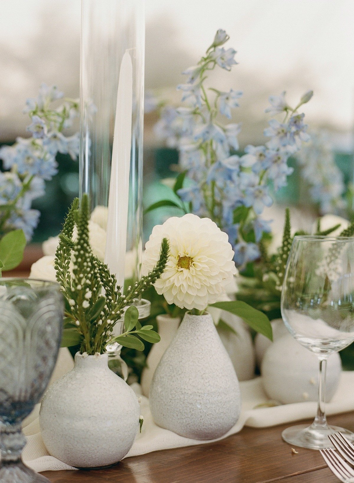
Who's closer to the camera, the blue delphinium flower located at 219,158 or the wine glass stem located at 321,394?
The wine glass stem.
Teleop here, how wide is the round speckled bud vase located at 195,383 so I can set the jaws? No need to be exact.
9 centimetres.
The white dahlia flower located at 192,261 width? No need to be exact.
9 centimetres.
